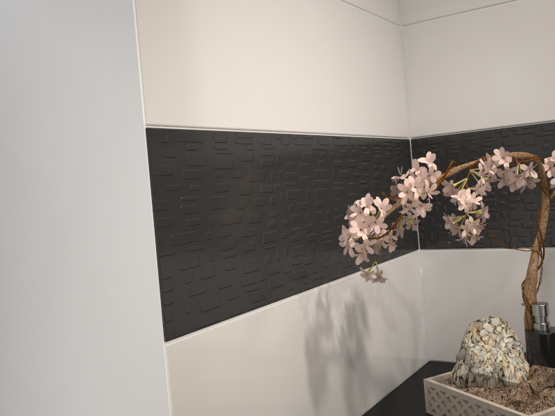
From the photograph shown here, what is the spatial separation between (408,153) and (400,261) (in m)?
0.27

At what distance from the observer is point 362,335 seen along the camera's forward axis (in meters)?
1.25

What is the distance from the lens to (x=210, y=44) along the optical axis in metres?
0.90

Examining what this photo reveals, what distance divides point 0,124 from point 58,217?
0.63 ft

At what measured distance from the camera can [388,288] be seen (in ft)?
4.48

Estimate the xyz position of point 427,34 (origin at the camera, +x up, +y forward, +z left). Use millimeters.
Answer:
(424, 1482, -365)

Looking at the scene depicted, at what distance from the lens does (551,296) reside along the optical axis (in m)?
1.37

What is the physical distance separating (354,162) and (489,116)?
0.39m

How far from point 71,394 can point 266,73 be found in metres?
0.58

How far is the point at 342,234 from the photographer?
1.01 metres

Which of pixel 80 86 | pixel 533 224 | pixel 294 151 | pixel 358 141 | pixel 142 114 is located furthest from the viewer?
pixel 533 224

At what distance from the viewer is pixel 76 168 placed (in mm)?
866

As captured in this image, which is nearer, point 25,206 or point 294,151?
point 25,206

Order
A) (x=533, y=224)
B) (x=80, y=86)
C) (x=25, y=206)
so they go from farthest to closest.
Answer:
1. (x=533, y=224)
2. (x=25, y=206)
3. (x=80, y=86)

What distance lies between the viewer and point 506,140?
4.58ft

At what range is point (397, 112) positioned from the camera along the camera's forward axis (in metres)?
1.47

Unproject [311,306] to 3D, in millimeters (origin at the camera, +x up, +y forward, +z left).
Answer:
(-174, 1095, -61)

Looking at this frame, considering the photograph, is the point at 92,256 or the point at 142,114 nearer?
the point at 142,114

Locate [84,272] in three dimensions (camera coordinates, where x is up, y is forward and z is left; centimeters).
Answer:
(-9, 87, 27)

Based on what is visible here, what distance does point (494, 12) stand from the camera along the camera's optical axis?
1389 mm

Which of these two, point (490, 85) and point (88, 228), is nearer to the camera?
point (88, 228)

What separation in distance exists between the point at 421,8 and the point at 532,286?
73 centimetres

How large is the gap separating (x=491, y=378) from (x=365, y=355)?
0.81ft
